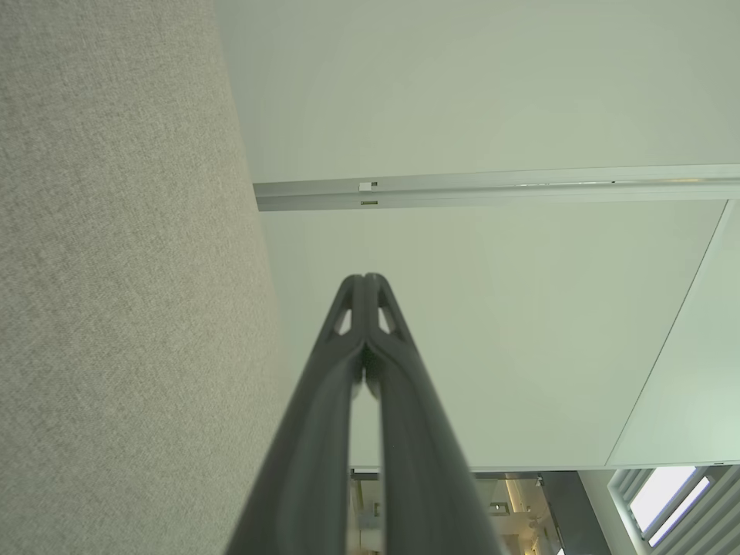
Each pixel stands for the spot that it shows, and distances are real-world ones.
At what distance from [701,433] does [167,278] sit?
1.46m

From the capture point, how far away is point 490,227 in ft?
2.64

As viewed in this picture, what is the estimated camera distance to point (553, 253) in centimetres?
82.9

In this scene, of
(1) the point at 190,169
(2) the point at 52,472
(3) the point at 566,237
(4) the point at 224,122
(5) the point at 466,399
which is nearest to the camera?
(2) the point at 52,472

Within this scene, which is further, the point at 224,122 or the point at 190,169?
the point at 224,122

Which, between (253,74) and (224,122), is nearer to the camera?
(224,122)

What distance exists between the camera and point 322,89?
0.66m

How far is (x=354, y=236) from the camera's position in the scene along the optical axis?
0.83 m

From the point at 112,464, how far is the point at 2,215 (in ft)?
0.45

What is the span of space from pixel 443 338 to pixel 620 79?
0.64 m

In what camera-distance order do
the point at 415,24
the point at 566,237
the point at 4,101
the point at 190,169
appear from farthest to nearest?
the point at 566,237, the point at 415,24, the point at 190,169, the point at 4,101

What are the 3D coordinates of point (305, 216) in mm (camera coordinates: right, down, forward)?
(-135, -132, 802)

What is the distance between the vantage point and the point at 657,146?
2.317 feet

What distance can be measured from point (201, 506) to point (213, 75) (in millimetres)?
357

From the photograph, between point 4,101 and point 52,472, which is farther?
point 52,472

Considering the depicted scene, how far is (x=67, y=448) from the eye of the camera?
0.17 m

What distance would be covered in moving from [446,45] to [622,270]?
0.61 m

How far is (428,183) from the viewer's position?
761mm

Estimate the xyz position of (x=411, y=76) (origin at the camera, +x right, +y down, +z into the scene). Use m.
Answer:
(0.075, -0.356, 0.652)

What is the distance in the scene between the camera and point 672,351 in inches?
37.19

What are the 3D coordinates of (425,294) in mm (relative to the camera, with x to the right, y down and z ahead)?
(136, 37, 898)

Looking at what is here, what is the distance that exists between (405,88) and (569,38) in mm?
279

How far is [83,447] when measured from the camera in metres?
0.17
